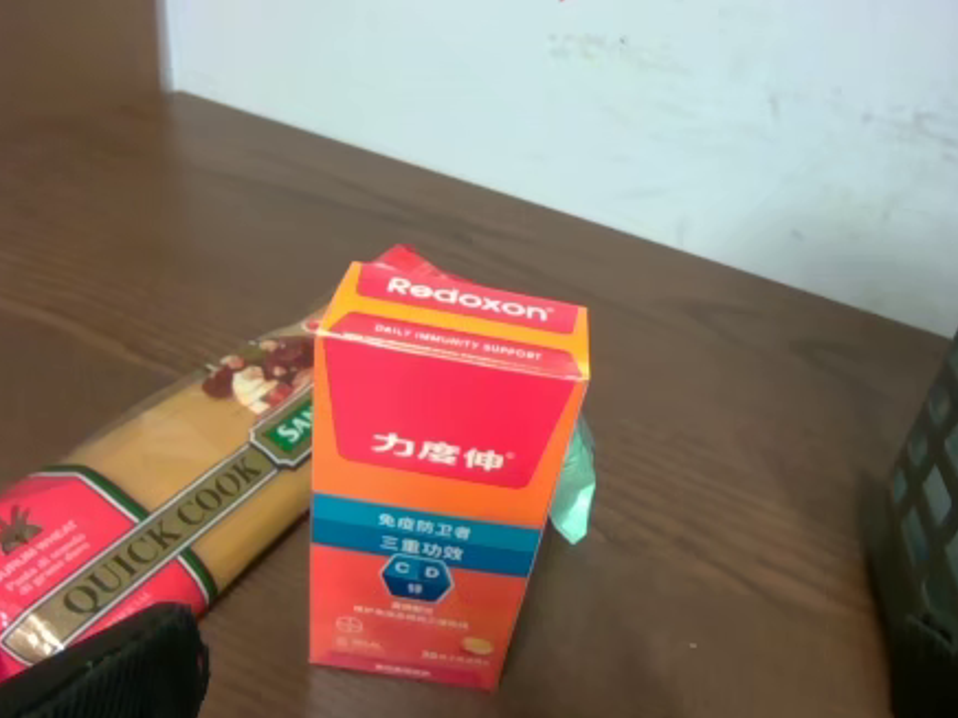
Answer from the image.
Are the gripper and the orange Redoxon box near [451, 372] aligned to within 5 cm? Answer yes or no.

yes

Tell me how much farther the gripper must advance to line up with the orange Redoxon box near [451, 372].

91 mm

